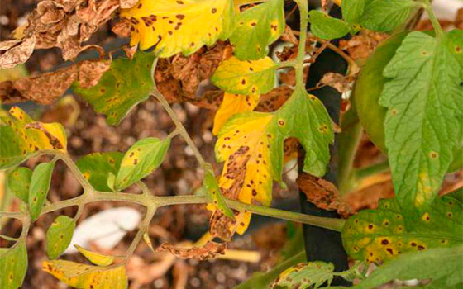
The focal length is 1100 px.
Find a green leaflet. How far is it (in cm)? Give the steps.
Position in the image: (398, 236)
Edges: (342, 241), (462, 219)
Span in the image = sqrt((462 - 342)^2 + (241 - 219)^2) = 122 px
Real span ≈ 6.1 cm
Distance from the camera = focal length * real span / span in the image = 1100 * 6.1 / 122 = 55.0 cm
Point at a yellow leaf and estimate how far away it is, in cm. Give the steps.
Position in the image: (245, 76)
Edges: (211, 78), (274, 75)
Span in the image = sqrt((274 - 211)^2 + (78 - 75)^2) = 63 px
Real span ≈ 3.2 cm
Distance from the camera = focal length * real span / span in the image = 1100 * 3.2 / 63 = 55.9 cm
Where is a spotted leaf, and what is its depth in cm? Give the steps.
Position in the image: (266, 147)
Edges: (220, 185), (324, 107)
Span in the image = sqrt((324 - 220)^2 + (185 - 107)^2) = 130 px
Real span ≈ 6.6 cm
Distance from the camera = focal length * real span / span in the image = 1100 * 6.6 / 130 = 55.8 cm
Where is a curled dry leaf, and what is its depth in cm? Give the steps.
Position in the image: (195, 251)
Edges: (155, 250), (224, 250)
Span in the image = 224 - 155 = 69 px
Real span ≈ 3.6 cm
Distance from the camera = focal length * real span / span in the image = 1100 * 3.6 / 69 = 57.4 cm
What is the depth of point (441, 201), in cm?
54.0
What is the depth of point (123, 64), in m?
0.611
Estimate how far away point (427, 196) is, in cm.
49.7
